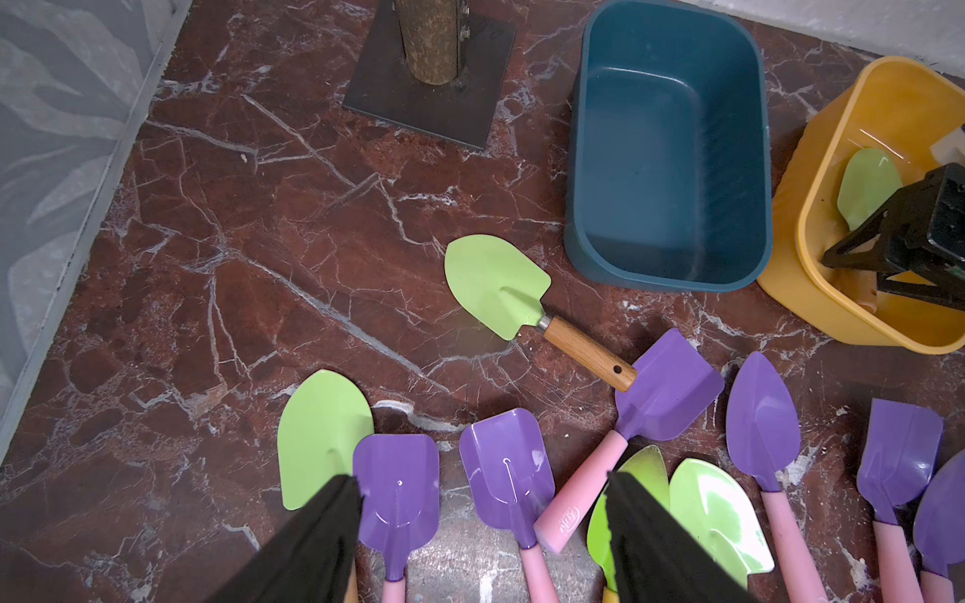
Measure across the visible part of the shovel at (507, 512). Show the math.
Real size ≈ 5.4 cm
Endpoints: (482, 520), (547, 502)
Apparent size = √((547 − 482)² + (520 − 502)²) = 67 px
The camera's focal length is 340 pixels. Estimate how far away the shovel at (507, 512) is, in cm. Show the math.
Distance = focal length × real size ÷ apparent size = 340 × 5.4 ÷ 67 = 27.4 cm
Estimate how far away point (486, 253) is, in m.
0.316
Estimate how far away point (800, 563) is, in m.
0.271
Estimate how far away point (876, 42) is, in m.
0.416
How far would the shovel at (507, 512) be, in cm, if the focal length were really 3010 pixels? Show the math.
Distance = focal length × real size ÷ apparent size = 3010 × 5.4 ÷ 67 = 242.6 cm
